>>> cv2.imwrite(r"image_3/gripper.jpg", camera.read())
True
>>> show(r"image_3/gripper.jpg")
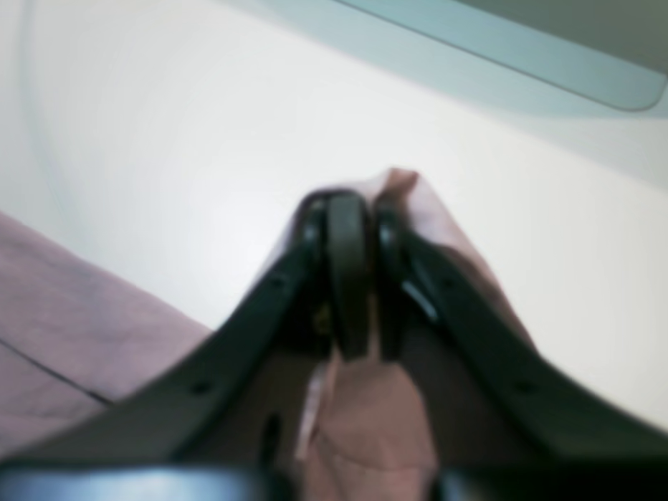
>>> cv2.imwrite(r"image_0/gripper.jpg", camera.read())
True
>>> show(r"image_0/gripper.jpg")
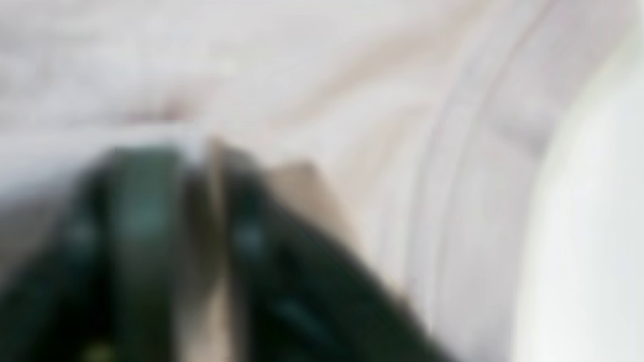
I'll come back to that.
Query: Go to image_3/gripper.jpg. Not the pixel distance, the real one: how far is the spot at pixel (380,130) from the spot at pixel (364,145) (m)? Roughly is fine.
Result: 0.02 meters
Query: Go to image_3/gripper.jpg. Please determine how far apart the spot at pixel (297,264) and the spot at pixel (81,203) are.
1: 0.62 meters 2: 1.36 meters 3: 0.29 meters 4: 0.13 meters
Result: 3
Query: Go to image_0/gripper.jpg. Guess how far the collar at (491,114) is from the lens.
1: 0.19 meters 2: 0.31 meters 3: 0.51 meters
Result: 1
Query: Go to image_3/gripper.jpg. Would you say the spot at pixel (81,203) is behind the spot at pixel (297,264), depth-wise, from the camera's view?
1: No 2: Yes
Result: 2
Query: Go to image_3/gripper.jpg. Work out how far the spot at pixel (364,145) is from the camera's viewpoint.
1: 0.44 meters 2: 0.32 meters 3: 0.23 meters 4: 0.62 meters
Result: 2
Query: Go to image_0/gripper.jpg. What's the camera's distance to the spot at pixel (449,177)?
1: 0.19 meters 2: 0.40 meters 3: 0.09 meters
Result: 1
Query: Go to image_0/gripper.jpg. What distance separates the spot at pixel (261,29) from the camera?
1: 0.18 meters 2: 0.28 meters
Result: 1
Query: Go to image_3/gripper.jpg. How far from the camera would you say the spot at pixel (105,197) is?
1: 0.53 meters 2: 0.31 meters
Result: 2
